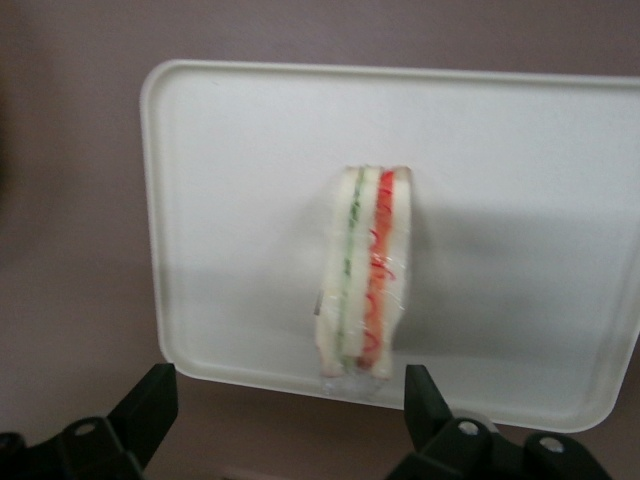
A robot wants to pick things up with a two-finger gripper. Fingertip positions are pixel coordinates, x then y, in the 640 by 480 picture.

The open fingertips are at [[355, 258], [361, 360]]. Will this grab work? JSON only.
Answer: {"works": false, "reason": "finger_hits_object"}

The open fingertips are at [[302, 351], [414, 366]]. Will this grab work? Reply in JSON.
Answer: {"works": true}

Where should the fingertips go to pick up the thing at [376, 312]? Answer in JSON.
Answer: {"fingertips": [[304, 303], [415, 319]]}

